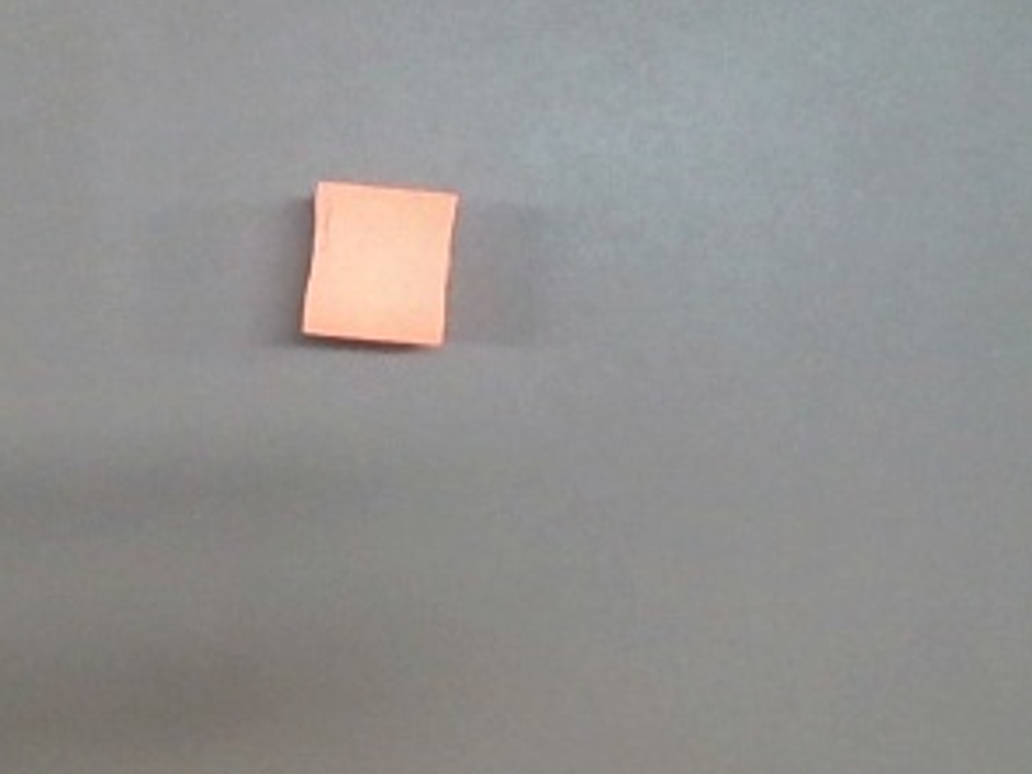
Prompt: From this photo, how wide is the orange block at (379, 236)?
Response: Approximately 5.6cm.

